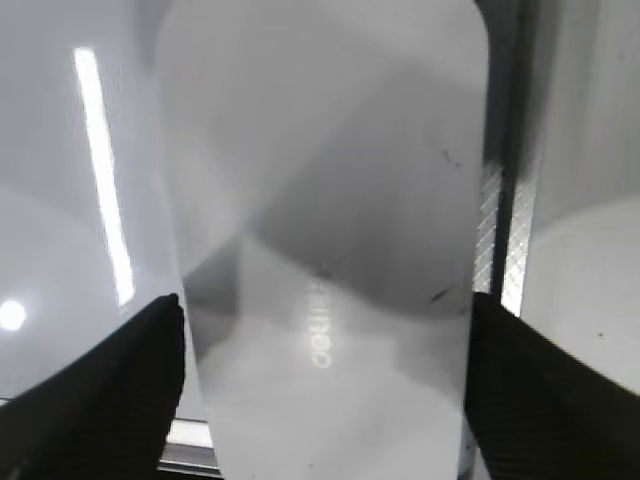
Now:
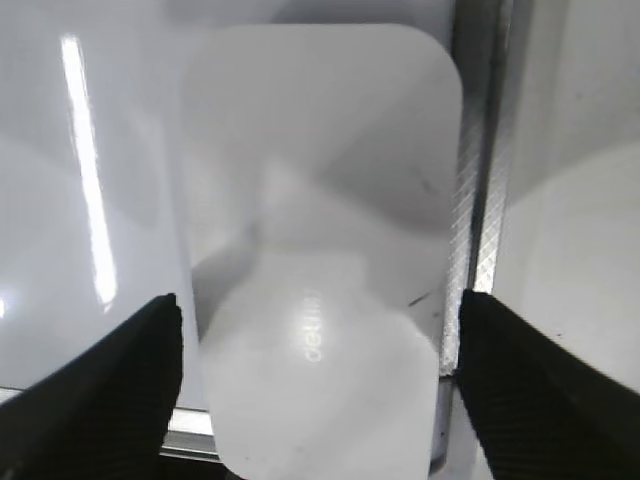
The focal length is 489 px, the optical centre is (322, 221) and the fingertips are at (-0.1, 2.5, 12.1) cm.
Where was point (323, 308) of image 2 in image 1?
[331, 306]
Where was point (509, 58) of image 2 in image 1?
[541, 11]
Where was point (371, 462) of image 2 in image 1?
out of view
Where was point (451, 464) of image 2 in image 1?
[479, 479]
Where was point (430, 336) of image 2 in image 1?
[455, 336]
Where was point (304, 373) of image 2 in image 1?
[312, 380]
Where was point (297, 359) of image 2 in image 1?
[304, 365]
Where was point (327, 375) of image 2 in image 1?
[338, 382]
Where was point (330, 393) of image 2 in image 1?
[341, 402]
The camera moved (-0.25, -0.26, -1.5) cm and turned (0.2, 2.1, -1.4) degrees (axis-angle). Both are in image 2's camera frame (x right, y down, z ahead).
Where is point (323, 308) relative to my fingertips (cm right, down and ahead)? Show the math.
Match in image 1: (331, 306)
Lens distortion: small
Corrected for the turn = (331, 306) rotated by (-0.2, -2.1, 1.4) degrees = (311, 308)
Parallax in x = 311 − 323 = -12 px
Pixels from centre = 311 − 322 = -11 px
Depth = (focal length × move right − pixels from centre × move ahead) / parallax = (489 × (-0.25) − (-11) × (-1.5)) / (-12) = (-122.25 − 16.5) / (-12) = -138.75 / (-12) = 11.6 cm
Right of the camera = (x − centre x) × depth / focal length = (323 − 322) × 11.6 / 489 = 0.0 cm
Down from the camera = (y − centre y) × depth / focal length = (308 − 221) × 11.6 / 489 = 2.1 cm
From the fingertips = (right, down, depth) − fingertips = (0.0, 2.1, 11.6) − (-0.1, 2.5, 12.1) = (0.1, -0.4, -0.5) cm
Between the fingers? yes
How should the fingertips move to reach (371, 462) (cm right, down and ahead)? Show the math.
Match in image 1: out of view, so can't triangulate
Depth by eye ≈ 13.5 cm
Right of the camera = (x − centre x) × depth / focal length = (371 − 322) × 13.5 / 489 = 1.4 cm
Down from the camera = (y − centre y) × depth / focal length = (462 − 221) × 13.5 / 489 = 6.7 cm
From the fingertips = (right, down, depth) − fingertips = (1.4, 6.7, 13.5) − (-0.1, 2.5, 12.1) = (1.5, 4.2, 1.4) cm
Between the fingers? no
